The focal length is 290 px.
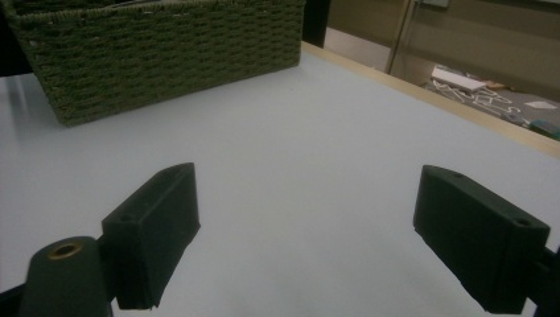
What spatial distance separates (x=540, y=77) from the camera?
1.181 m

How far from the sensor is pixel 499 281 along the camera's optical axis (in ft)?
0.224

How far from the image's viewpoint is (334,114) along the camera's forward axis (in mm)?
388

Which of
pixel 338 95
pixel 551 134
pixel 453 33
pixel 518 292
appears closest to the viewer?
pixel 518 292

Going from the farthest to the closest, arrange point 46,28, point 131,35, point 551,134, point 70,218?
point 551,134 > point 131,35 > point 46,28 > point 70,218

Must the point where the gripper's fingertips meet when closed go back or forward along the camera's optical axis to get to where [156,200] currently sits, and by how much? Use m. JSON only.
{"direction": "back", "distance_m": 0.038}

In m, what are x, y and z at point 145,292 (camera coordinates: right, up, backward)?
(-0.032, -0.032, -0.069)

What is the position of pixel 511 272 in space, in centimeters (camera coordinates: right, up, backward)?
(5.5, -2.7, -6.7)

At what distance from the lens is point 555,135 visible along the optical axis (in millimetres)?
1442

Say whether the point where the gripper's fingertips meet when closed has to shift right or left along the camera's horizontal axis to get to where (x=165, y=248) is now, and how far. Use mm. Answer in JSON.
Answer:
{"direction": "left", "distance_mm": 39}

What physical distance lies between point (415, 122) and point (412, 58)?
1492 millimetres

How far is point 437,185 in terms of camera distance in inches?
3.43

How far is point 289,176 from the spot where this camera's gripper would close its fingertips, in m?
0.175

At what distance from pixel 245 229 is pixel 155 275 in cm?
16.6

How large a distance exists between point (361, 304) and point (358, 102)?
297 millimetres

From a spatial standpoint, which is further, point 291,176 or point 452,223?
point 291,176

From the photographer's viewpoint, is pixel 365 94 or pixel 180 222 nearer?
pixel 180 222

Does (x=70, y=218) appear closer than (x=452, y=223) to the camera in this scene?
No

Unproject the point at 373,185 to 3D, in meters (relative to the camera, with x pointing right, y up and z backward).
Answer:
(0.091, -0.027, -0.281)

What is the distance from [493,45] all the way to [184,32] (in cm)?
142.1

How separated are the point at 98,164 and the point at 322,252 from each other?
23.8cm

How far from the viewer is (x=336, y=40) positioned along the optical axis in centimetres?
218.3

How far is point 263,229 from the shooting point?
0.235m

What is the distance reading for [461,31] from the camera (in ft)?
4.322

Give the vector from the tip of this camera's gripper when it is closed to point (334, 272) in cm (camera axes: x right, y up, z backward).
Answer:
(3.1, -7.6, -9.4)

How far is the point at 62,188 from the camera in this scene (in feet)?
0.863

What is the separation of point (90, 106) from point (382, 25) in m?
1.626
